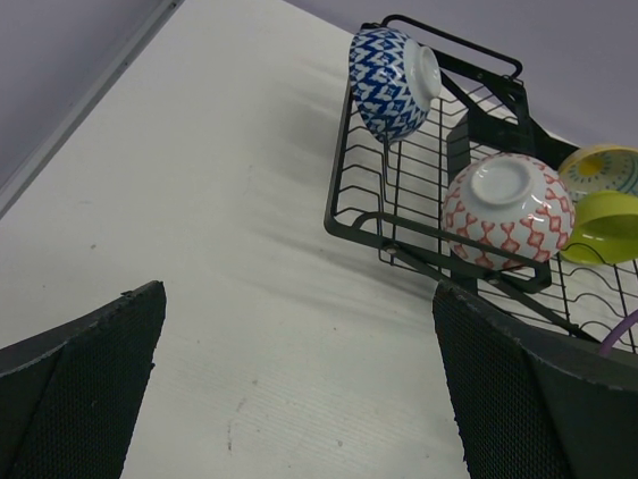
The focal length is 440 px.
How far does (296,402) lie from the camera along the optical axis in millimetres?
391

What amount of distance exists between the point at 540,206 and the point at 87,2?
0.497 meters

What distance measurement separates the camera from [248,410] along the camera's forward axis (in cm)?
37.6

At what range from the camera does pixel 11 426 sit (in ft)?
0.249

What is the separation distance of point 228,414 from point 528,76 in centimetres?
60.0

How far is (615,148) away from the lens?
1.711 feet

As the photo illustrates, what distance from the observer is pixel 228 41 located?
57.3 cm

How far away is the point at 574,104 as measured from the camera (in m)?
0.649

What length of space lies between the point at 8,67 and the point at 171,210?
0.191 m

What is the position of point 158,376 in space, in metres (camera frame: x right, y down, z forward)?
(-0.134, 0.114, 0.367)

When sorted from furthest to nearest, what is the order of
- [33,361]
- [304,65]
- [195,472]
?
[304,65] > [195,472] > [33,361]

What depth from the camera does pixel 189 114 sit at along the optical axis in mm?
500

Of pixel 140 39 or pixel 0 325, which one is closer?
pixel 0 325

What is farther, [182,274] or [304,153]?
[304,153]

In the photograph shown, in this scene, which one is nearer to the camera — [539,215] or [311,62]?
[539,215]

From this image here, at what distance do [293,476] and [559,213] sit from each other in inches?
12.16

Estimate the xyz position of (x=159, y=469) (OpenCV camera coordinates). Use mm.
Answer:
(-123, 176, 336)

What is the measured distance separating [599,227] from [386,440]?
36.2 centimetres

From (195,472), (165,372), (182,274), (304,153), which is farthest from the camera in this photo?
(304,153)

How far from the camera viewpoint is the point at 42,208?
40.1 centimetres

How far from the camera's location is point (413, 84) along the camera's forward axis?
1.315 ft

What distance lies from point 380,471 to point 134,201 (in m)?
0.339

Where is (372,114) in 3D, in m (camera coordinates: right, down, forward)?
(0.050, -0.116, 0.408)
